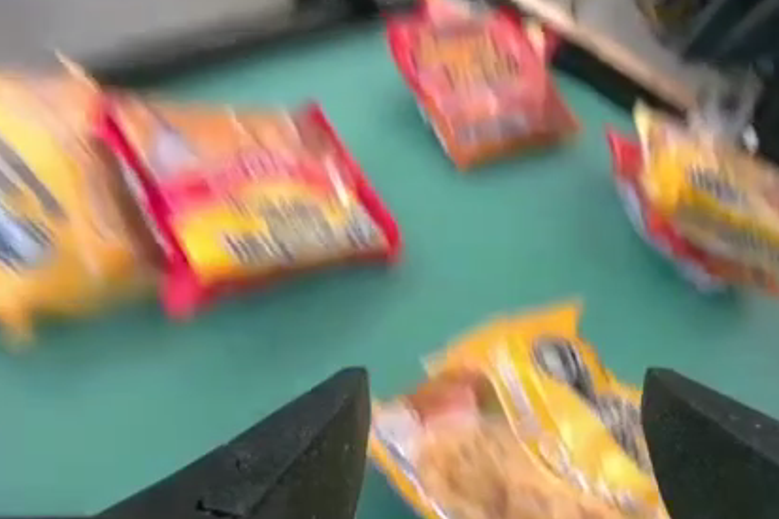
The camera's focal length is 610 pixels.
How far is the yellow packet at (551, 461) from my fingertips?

0.123 m

